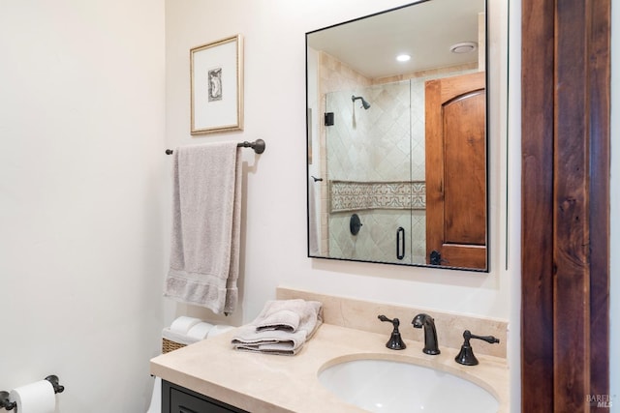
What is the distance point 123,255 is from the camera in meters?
1.71

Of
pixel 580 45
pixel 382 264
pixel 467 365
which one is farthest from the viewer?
pixel 382 264

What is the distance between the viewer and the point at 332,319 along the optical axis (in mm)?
1413

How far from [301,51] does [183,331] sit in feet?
4.05

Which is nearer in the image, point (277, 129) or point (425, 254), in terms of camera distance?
point (425, 254)

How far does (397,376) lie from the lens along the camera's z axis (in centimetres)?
114

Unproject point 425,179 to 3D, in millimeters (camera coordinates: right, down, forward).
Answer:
(372, -87, 1242)

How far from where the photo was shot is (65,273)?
1507 millimetres

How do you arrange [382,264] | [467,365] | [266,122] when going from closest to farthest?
[467,365], [382,264], [266,122]

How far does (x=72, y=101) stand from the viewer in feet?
4.99

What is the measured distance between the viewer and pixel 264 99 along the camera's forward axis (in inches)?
62.0

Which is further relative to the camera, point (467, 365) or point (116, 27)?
point (116, 27)

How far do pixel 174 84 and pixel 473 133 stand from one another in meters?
1.39

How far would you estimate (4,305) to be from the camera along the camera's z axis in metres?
1.34

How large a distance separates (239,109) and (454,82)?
86cm

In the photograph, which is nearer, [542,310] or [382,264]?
[542,310]

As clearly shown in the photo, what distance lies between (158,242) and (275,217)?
2.20 feet

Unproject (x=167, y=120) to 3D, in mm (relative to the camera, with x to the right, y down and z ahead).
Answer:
(-697, -421, 1889)

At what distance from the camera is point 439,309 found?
1.22 meters

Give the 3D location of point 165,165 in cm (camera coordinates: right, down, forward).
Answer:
(-71, -20, 189)

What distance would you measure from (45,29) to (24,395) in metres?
1.30

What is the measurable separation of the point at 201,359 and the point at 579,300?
39.6 inches

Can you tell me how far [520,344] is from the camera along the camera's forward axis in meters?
0.44
